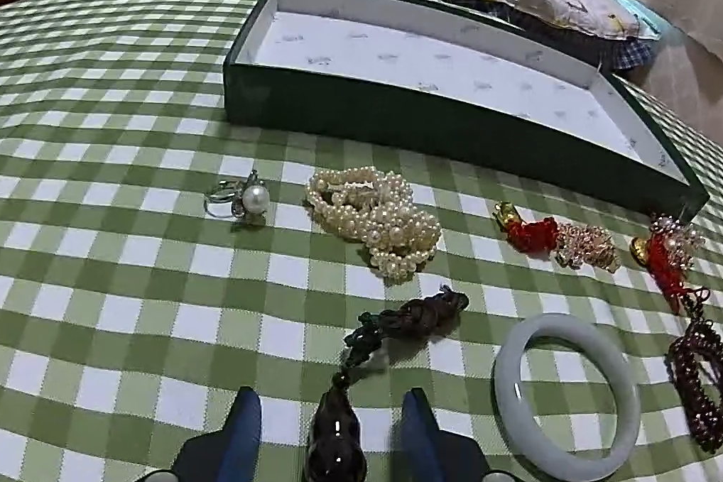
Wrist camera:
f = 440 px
To bring the tray at (429, 76) over to the pearl brooch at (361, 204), does the robot need to move it down or up in the image? Answer: down
With respect to the camera, is the pearl brooch moved farther or closer when it's brought to the tray at (429, 76)? Answer: farther
